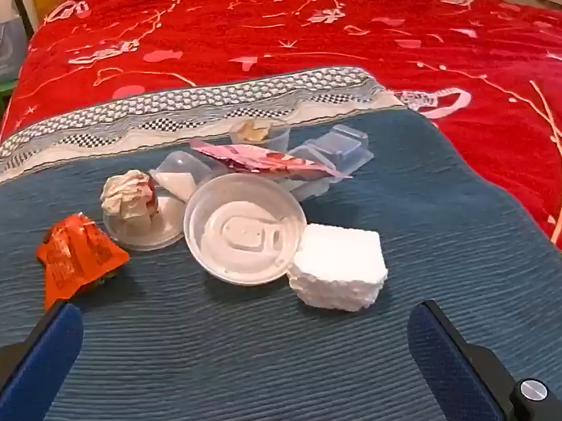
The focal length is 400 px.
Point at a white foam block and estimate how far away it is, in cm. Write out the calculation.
Position in the image: (338, 270)
Edges: (292, 262), (387, 275)
Apparent size = √((387 − 292)² + (275 − 262)²) = 96 px
Physical size ≈ 6.4 cm
Distance from the camera = focal length × physical size ÷ apparent size = 400 × 6.4 ÷ 96 = 26.7 cm
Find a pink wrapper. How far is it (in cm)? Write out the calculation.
Position in the image: (243, 158)
Edges: (195, 151), (336, 170)
Apparent size = √((336 − 195)² + (170 − 151)²) = 142 px
Physical size ≈ 12.1 cm
Distance from the camera = focal length × physical size ÷ apparent size = 400 × 12.1 ÷ 142 = 34.1 cm
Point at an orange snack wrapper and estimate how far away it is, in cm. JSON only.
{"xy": [77, 252], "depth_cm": 31.7}
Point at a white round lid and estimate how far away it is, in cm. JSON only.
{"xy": [243, 226], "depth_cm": 31.9}
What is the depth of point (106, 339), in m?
0.275
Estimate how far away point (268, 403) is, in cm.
21.9
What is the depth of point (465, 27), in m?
0.859
